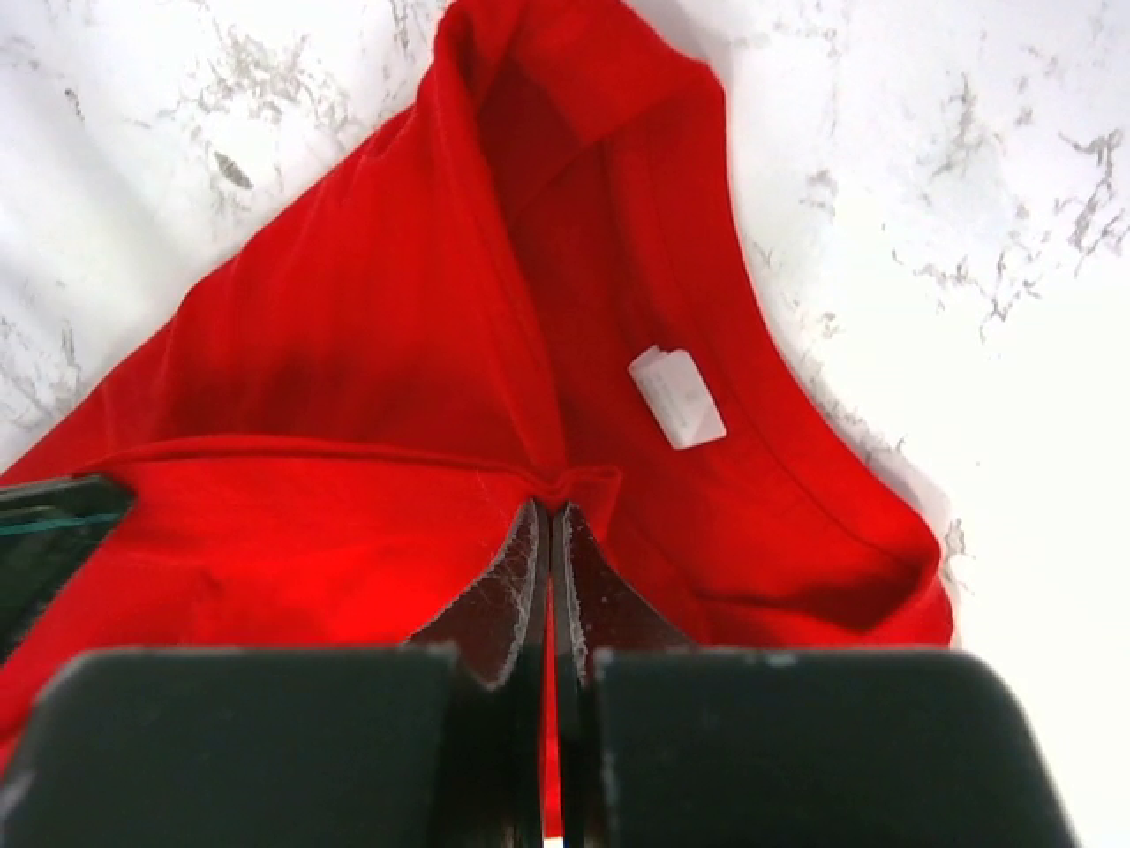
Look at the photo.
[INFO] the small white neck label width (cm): 1.5
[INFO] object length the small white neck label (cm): 2.8
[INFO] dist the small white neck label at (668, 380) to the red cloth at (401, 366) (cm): 7.5
